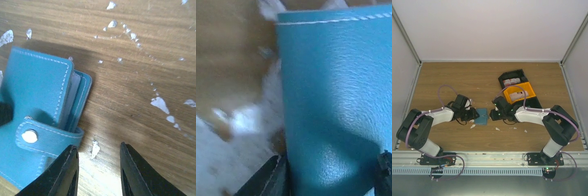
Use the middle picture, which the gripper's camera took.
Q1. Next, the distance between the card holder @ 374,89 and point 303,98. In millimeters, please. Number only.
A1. 22

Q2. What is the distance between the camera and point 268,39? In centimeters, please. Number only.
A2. 8.6

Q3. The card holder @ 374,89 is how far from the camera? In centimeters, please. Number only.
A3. 8.4

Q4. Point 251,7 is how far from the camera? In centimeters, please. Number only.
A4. 8.1

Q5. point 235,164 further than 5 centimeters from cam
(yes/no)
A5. Yes.

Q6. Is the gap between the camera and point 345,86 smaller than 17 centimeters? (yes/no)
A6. Yes.

